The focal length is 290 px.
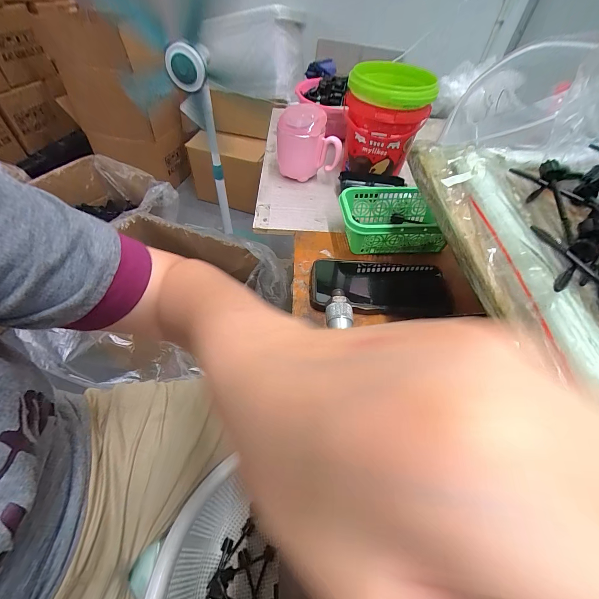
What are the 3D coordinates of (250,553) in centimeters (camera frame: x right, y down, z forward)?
(-7.1, 36.3, 42.1)

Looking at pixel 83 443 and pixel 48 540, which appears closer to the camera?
pixel 48 540

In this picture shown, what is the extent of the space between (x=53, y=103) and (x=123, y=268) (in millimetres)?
2476

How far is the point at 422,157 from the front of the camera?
0.32 meters

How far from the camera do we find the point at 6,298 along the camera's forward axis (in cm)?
17.0

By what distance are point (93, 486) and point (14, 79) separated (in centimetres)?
242.6

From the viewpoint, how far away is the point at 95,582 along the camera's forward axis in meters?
0.29

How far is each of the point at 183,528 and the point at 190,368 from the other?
299 mm

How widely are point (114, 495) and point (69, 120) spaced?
247.3cm

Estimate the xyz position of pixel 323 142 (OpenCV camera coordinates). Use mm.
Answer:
(39, -257, 482)

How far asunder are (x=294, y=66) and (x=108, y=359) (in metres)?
1.33

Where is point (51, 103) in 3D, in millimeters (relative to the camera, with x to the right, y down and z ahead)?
(-1561, -1234, 1852)

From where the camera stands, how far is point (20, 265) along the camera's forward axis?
0.17 meters

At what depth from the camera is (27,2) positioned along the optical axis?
1.54m

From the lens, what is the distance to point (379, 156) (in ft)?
1.59

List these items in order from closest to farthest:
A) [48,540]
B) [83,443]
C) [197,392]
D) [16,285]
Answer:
[16,285] < [48,540] < [83,443] < [197,392]

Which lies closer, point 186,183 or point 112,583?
point 112,583

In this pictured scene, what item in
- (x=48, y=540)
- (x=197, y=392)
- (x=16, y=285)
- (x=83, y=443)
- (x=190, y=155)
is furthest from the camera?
(x=190, y=155)

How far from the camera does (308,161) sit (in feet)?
1.64

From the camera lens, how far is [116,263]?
7.96 inches

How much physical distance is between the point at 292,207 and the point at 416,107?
0.758 ft

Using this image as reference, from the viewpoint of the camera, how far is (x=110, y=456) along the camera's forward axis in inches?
13.31

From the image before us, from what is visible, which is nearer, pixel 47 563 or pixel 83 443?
pixel 47 563
